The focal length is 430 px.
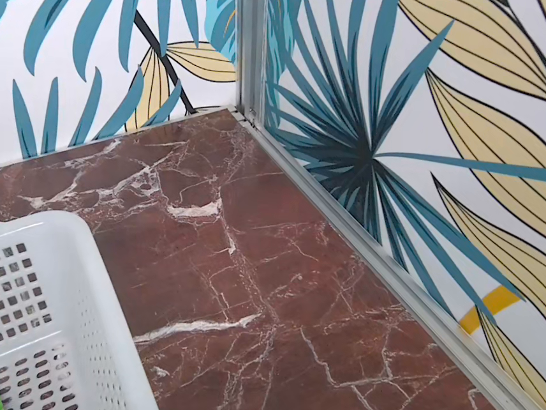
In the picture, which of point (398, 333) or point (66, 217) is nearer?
point (66, 217)

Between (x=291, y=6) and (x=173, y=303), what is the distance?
1.275 ft

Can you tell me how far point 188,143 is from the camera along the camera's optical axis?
60.2 centimetres

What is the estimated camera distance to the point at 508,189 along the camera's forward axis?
0.388 metres

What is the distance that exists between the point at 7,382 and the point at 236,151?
1.247ft

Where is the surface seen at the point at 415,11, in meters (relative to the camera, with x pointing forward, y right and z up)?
(0.412, 0.120, 0.159)

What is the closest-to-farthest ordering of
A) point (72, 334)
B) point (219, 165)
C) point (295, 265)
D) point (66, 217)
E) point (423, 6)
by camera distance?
point (66, 217) < point (72, 334) < point (423, 6) < point (295, 265) < point (219, 165)

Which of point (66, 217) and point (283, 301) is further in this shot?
point (283, 301)

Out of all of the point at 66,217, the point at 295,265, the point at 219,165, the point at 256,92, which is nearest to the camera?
the point at 66,217

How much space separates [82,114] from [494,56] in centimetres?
50.3

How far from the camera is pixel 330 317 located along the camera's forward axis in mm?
411

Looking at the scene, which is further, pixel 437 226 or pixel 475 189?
pixel 437 226

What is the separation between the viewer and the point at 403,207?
19.69 inches

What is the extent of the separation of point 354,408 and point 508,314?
168 millimetres

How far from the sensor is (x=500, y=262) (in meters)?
0.416

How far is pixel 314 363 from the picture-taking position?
37.6cm

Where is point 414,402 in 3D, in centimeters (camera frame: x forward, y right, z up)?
(36.2, 10.4, -14.2)

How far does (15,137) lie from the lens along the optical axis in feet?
1.837

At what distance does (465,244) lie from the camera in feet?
1.452

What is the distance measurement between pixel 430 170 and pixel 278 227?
0.157 meters

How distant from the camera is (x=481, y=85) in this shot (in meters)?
0.379

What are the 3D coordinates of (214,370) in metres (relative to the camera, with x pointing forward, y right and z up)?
(0.359, -0.052, -0.129)

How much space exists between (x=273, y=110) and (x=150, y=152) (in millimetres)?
217
